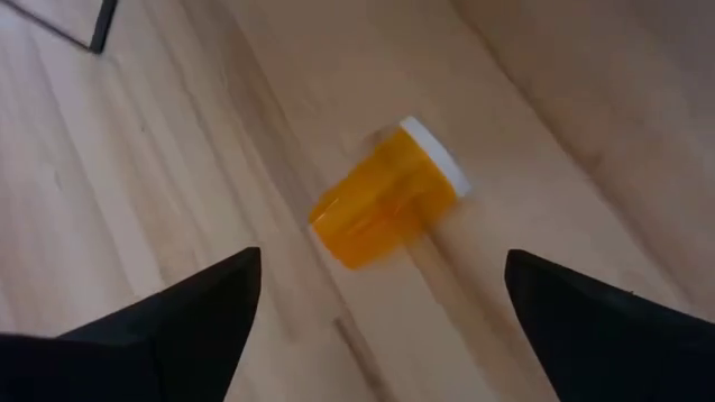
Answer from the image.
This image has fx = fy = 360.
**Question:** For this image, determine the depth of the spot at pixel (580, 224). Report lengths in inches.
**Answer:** 6.8

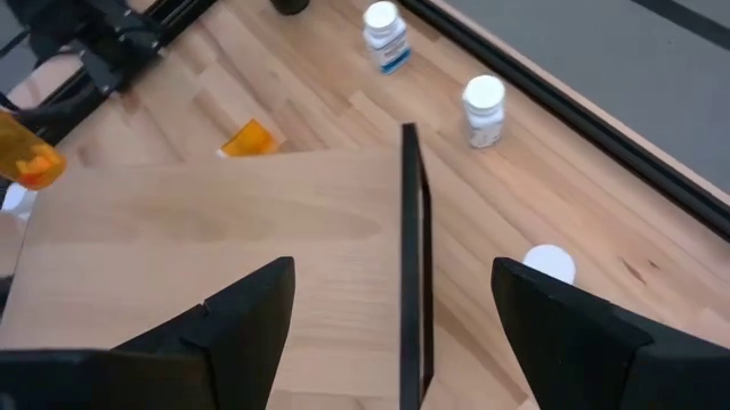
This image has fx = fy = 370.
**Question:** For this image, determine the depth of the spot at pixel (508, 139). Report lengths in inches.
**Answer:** 17.5

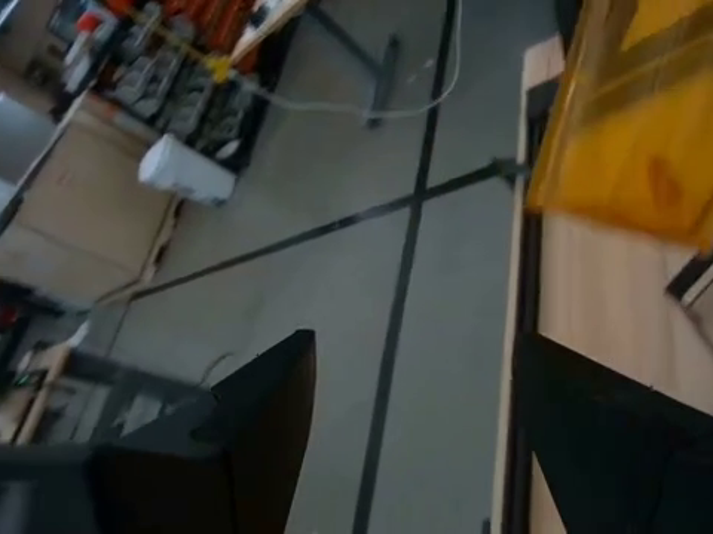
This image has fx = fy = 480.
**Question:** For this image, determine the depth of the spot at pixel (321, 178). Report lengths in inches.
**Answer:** 119.3

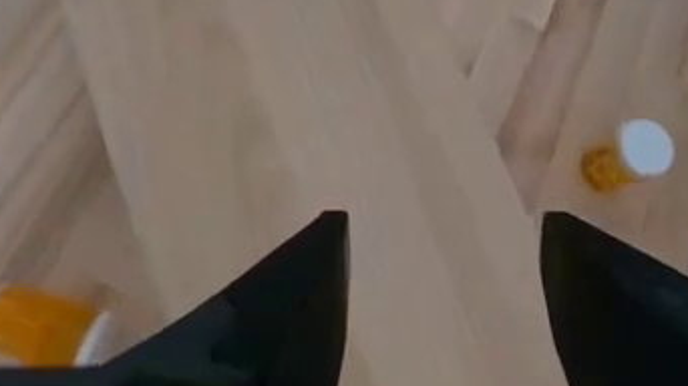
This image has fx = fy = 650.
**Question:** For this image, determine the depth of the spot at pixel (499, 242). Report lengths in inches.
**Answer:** 14.0

